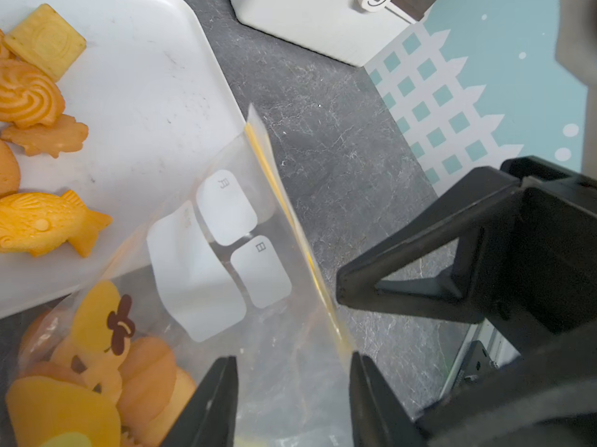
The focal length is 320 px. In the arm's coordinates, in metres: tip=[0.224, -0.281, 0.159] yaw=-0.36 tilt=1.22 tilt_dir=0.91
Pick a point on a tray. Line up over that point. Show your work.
Tray: pixel (145, 88)
Where the gripper would land: (133, 410)
Gap right in the image ≈ -0.057 m (measured in the arm's xy plane; from this camera angle, the point appears right of the landing spot)
Gap up in the image ≈ 0.230 m
Image right, in the arm's axes = (cos(yaw), sin(yaw)) = (cos(-0.36), sin(-0.36)) = (0.936, -0.352)
Image up, in the arm's axes = (-sin(yaw), cos(yaw)) = (0.352, 0.936)
Move = gap right × image right + gap up × image up = -0.057 × (0.936, -0.352) + 0.230 × (0.352, 0.936) = (0.028, 0.235) m
Goal = tip + move = (0.224, -0.281) + (0.028, 0.235) = (0.252, -0.046) m
Distance to move = √(0.028² + 0.235²) = 0.237 m
Lined up before moving (within 0.02 m)? 0.237 ≥ 0.02, so no
